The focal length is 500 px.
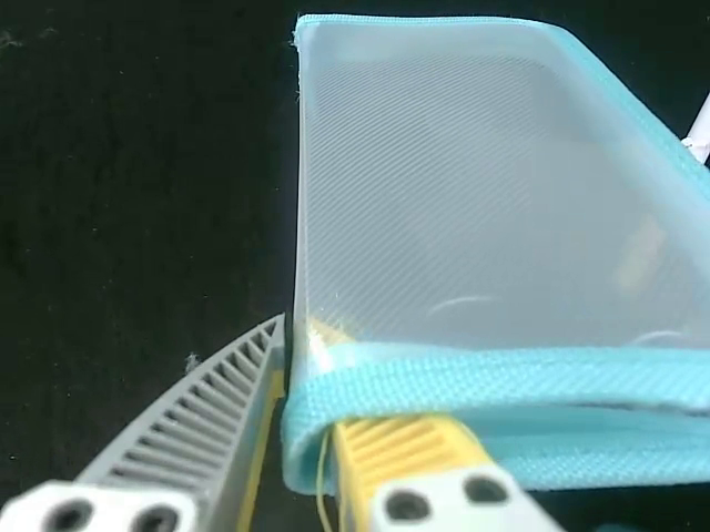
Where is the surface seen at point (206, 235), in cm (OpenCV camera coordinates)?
(-6.6, -1.2, 24.6)

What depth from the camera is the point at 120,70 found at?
259mm

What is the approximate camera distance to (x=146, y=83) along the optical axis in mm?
258

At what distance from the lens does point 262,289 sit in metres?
0.24

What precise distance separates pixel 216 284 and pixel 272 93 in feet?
0.33

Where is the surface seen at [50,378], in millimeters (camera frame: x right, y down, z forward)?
(-137, 56, 238)

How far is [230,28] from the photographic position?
0.26 meters

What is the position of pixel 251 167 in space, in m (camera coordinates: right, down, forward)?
(-0.045, -0.045, 0.250)

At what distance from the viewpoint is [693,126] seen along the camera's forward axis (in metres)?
0.25

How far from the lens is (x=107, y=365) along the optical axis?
23.9 centimetres

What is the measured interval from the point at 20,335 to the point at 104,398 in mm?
52

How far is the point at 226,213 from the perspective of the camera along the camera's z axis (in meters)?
0.25

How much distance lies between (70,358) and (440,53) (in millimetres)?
228

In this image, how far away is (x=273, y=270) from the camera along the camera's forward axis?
244 mm

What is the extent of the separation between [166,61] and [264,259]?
11.5 centimetres

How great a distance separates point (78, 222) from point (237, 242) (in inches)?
3.13

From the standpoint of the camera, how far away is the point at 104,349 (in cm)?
24.0
